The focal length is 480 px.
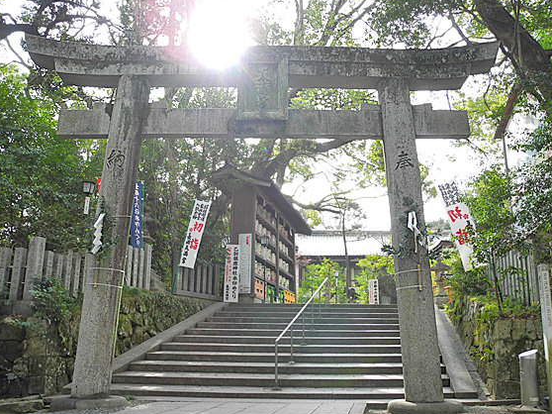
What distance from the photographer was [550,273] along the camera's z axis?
7198mm

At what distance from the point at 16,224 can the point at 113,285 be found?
4.58 meters

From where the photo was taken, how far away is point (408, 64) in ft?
20.8

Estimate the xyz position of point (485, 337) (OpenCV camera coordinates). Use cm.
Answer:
(317, 197, 723)

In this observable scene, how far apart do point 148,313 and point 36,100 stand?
16.4ft

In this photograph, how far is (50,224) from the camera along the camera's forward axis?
9.71m

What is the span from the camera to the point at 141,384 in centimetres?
745

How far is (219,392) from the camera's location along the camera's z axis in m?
6.72

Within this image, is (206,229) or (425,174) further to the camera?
(425,174)

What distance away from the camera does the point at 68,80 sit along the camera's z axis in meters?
6.79

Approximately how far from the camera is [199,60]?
642cm

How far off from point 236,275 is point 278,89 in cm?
757

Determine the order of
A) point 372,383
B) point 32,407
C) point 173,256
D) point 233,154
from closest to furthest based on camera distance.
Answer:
point 32,407
point 372,383
point 173,256
point 233,154

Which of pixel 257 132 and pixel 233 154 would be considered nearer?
pixel 257 132

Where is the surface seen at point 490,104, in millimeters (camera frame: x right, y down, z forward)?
(6264, -2994, 13797)

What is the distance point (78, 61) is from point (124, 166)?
64.0 inches

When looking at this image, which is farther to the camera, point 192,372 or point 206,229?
point 206,229

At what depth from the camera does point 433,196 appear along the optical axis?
58.2 feet

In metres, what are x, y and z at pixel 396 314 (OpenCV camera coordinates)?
(2.76, 2.46, 11.02)

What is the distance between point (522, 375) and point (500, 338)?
2.19 ft

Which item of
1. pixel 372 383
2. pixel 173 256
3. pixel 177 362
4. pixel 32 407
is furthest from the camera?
pixel 173 256

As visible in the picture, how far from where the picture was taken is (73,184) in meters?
10.5

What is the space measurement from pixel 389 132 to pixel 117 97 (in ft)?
12.1
